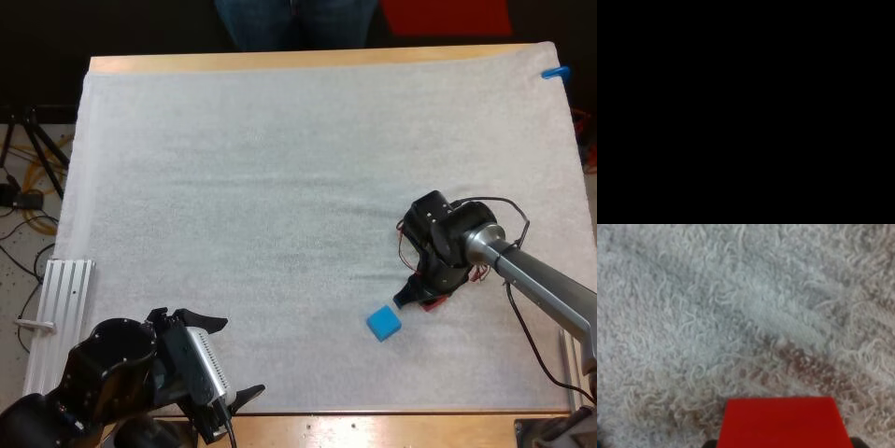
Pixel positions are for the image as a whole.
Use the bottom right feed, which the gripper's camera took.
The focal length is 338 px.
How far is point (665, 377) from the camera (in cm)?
12.0
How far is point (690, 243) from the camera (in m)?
0.100
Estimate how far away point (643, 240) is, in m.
0.100
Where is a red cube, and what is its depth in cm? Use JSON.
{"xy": [784, 437], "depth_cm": 9.1}
